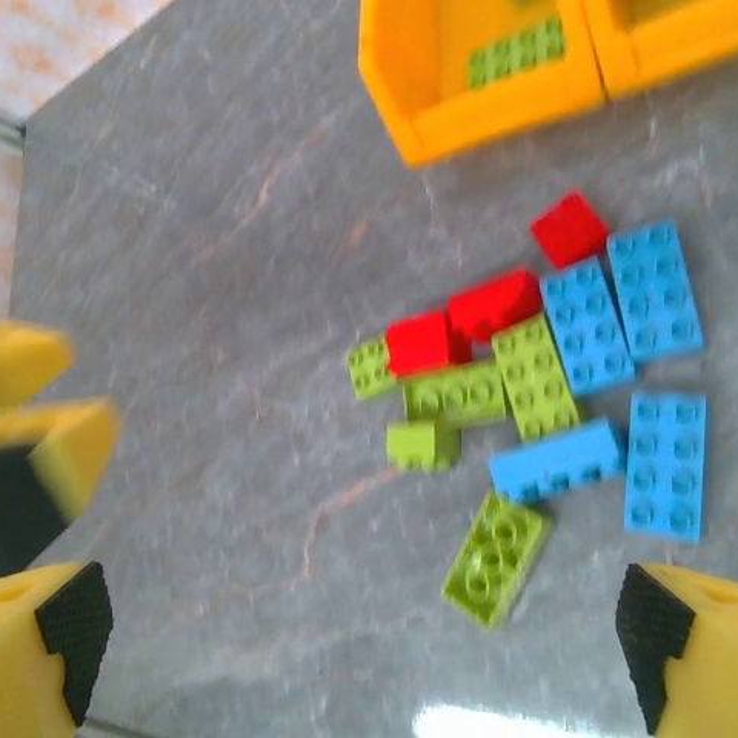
<question>How much length does the light blue brick seen at (666, 452) have? (Unit: cm) Digits only.</question>
<answer>6.4</answer>
<question>Report the depth value at the light blue brick seen at (666, 452). (Unit: cm) Digits only.</question>
<answer>27.3</answer>
